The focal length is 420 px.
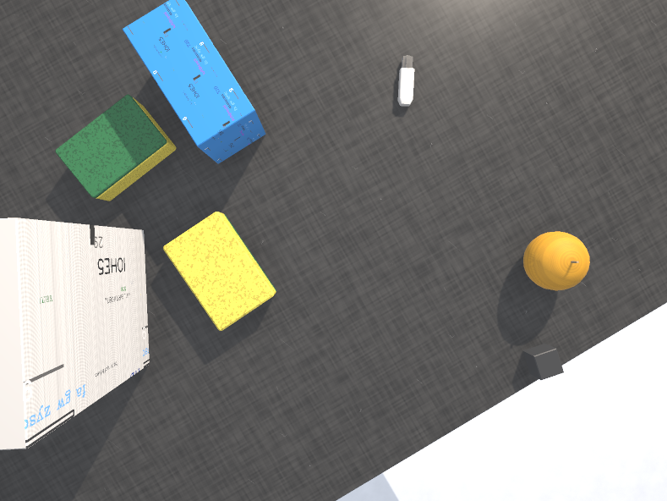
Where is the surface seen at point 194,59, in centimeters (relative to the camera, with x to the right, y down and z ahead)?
(-13.5, -18.6, 40.9)

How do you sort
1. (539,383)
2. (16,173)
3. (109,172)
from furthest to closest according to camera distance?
(539,383) → (16,173) → (109,172)

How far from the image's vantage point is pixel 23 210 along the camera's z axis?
0.49 m

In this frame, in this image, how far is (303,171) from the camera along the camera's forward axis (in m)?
0.50

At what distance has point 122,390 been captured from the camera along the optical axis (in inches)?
19.51

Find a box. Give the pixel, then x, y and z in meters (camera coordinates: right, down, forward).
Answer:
(195, 79), at (-0.135, -0.167, 0.410)

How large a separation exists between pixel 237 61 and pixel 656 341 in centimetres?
158.5

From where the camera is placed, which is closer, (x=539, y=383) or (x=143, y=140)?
(x=143, y=140)

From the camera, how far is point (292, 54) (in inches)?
19.68

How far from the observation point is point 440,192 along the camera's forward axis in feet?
1.67

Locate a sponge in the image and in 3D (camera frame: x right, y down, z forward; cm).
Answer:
(220, 270), at (-12.6, 2.2, 46.6)

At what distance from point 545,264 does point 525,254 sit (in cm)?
3.2

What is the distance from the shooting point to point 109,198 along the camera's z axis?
0.48 metres

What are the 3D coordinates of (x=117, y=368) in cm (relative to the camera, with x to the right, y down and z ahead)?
(-21.6, 11.8, 41.7)

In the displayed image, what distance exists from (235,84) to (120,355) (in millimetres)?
296

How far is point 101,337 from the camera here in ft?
1.28

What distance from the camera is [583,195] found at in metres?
0.51

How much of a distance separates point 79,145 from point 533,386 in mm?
1436

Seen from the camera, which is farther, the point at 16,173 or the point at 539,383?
the point at 539,383

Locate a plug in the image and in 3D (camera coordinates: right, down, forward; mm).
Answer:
(406, 81), at (86, -199, 493)
